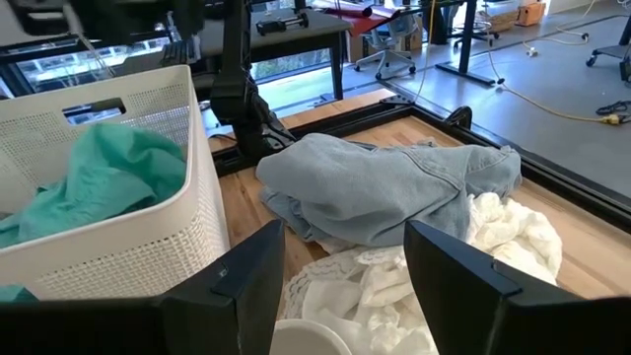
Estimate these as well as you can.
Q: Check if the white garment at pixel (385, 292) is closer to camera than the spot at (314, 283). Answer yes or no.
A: Yes.
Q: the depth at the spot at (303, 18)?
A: 108.9 cm.
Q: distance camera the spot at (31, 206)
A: 31.7 cm.
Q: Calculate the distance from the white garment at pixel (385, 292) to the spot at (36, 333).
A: 28.4 cm.
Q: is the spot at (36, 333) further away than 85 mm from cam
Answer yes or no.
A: No.
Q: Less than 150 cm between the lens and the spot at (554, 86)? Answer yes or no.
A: No.
